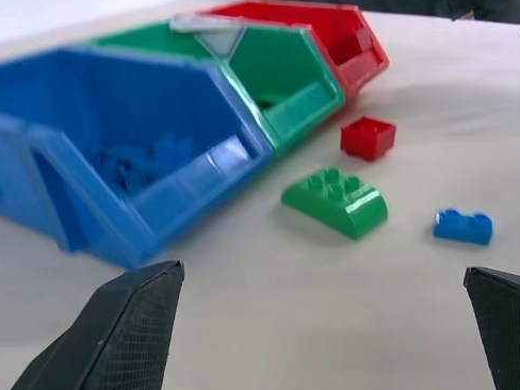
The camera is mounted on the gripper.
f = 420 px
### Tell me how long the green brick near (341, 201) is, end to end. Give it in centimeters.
5.7cm

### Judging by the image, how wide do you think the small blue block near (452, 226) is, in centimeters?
1.6cm

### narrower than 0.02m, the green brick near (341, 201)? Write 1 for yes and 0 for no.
0

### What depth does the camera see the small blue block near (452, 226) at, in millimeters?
243mm

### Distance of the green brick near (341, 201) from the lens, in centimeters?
24.9cm

